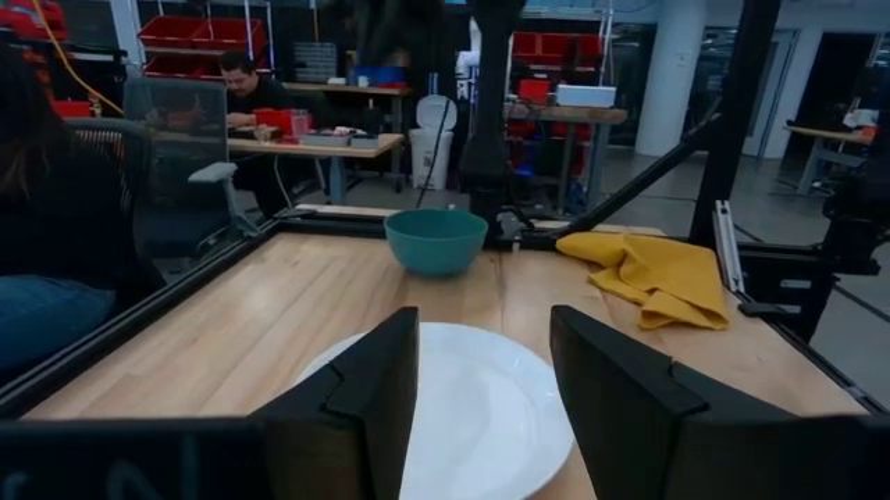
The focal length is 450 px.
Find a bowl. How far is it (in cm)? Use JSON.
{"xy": [437, 240], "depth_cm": 61.3}
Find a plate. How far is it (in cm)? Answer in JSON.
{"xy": [492, 438], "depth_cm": 35.8}
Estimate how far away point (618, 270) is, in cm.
70.1
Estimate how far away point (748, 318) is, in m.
0.593
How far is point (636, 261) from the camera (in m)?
0.674
